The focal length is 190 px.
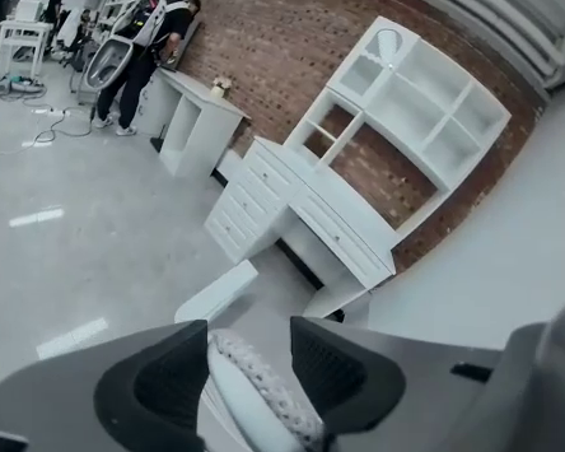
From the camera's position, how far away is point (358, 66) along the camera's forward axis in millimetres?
974

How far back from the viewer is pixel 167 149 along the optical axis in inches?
59.55

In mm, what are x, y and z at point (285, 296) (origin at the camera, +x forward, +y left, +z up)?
(1378, -31, -513)

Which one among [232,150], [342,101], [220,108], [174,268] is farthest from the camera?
[232,150]

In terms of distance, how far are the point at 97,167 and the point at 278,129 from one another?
1.486m

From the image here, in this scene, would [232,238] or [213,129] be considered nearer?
[232,238]

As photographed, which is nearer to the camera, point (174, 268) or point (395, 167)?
point (174, 268)

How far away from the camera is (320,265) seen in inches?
65.62

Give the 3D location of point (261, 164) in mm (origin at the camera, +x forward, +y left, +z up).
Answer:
(1018, 109, 335)

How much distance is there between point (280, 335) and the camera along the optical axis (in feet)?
3.618

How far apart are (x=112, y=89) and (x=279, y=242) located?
2.153 metres

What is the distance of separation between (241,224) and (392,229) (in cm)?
104.6

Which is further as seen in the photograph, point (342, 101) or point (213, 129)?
point (213, 129)

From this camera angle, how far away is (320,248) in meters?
1.639

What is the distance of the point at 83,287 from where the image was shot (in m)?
0.537

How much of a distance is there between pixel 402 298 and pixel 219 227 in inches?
50.79

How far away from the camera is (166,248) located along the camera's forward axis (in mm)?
971

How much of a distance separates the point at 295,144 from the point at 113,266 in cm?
138.9

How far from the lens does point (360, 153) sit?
1.378 m

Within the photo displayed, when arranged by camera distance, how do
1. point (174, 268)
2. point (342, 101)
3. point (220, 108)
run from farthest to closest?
point (220, 108) → point (342, 101) → point (174, 268)

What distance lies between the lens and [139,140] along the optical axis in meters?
1.487

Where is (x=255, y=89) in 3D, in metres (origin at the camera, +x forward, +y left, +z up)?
(1.564, 0.216, 1.279)

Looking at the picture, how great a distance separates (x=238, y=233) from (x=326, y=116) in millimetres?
1121
